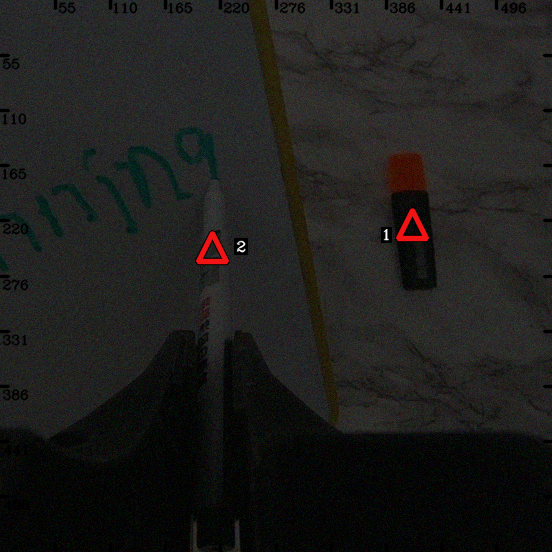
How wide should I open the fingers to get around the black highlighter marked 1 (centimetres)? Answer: about 2.6cm
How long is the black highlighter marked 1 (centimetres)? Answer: about 10.7cm
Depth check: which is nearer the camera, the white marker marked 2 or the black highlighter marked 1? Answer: the white marker
